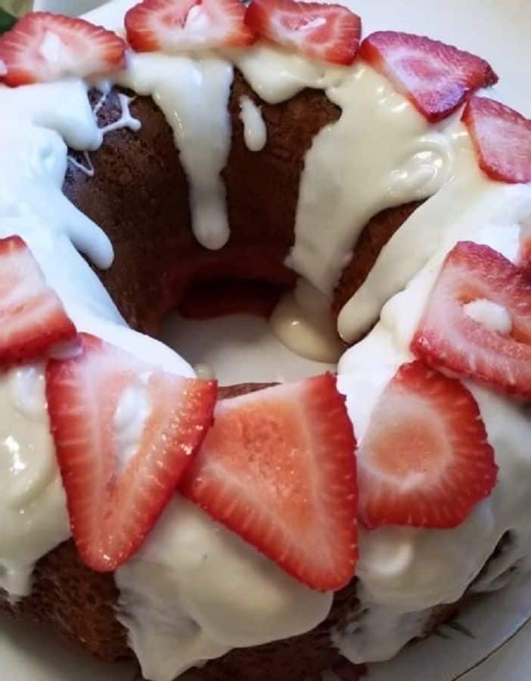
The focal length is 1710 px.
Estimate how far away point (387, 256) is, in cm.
38.9
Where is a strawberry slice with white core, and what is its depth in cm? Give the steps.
Pixel: (103, 452)
Edge pixels: (112, 570), (128, 354)
Size in the image = √((128 - 112)² + (570 - 354)²) = 217 px
Physical size ≈ 4.0 cm
Distance = focal length × physical size / size in the image = 1710 × 4.0 / 217 = 31.5 cm
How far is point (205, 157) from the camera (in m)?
0.41
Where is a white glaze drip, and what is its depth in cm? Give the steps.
Pixel: (349, 155)
Edge pixels: (328, 64), (330, 296)
Size in the image = √((330 - 328)² + (296 - 64)²) = 232 px
Physical size ≈ 5.4 cm
Distance = focal length × physical size / size in the image = 1710 × 5.4 / 232 = 39.8 cm
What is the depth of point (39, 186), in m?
0.37
